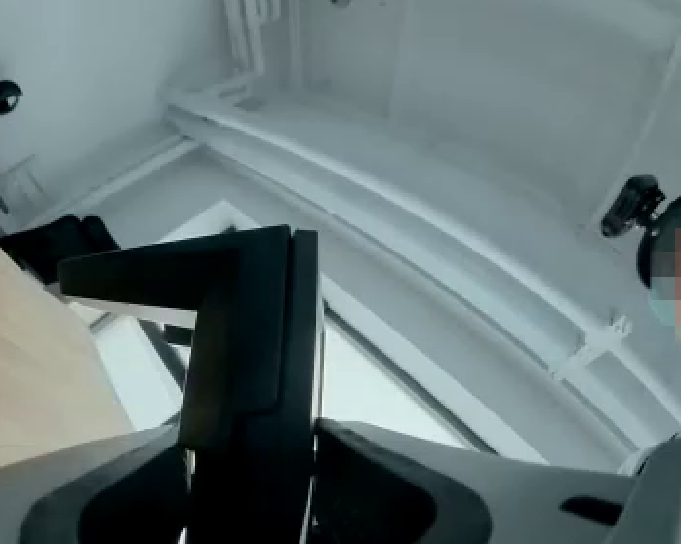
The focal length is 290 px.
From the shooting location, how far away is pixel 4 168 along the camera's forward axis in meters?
1.193

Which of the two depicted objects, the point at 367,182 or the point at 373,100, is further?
the point at 373,100

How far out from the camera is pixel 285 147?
1491 mm

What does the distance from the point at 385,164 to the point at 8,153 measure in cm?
275.0

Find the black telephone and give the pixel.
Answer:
[252, 363]

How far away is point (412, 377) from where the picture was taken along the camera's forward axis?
5.170ft

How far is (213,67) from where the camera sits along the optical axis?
2280 millimetres

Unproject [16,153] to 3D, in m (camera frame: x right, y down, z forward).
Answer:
(-2.253, -0.939, 1.229)

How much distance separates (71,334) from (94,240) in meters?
1.071

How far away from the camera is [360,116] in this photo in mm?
2456

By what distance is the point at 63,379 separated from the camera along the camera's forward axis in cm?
50.4

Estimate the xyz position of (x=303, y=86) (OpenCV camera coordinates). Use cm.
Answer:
(-26.2, -175.6, 256.8)

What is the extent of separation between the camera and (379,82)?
228.1cm

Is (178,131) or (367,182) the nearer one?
(367,182)

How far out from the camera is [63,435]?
0.372m

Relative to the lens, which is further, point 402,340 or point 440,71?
point 440,71

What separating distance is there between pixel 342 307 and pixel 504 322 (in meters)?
0.800

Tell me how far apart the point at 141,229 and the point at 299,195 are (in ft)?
3.700
